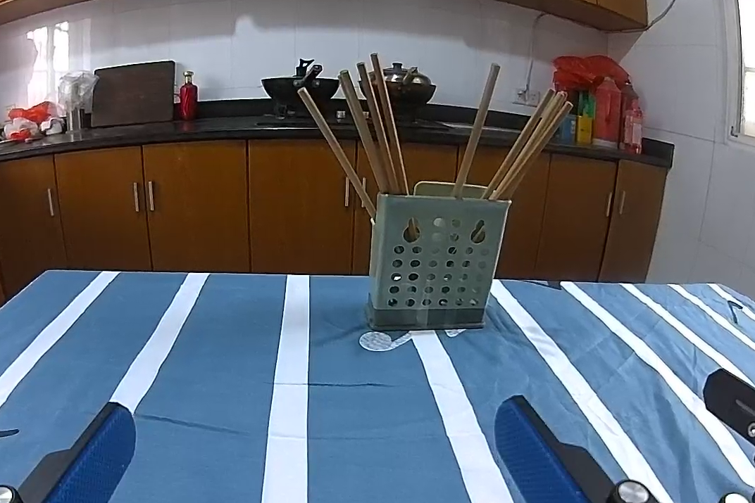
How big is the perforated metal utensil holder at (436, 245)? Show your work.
Actual span ≈ 15.6 cm
Edge pixels: (433, 328), (443, 183)
Span in the image = sqrt((443 - 433)^2 + (328 - 183)^2) = 145 px
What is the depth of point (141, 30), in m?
1.720
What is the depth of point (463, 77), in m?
1.897
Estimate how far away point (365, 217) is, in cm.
157.2
